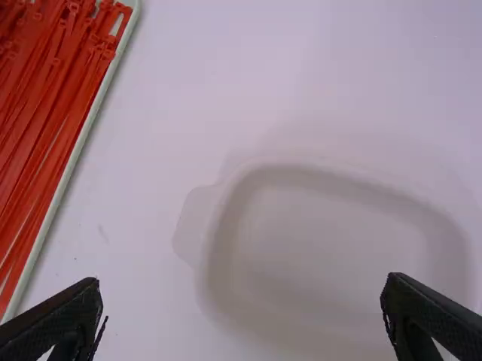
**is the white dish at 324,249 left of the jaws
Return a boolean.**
false

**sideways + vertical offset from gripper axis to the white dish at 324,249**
right 0.068 metres; down 0.086 metres

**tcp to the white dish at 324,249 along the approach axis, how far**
around 0.130 metres

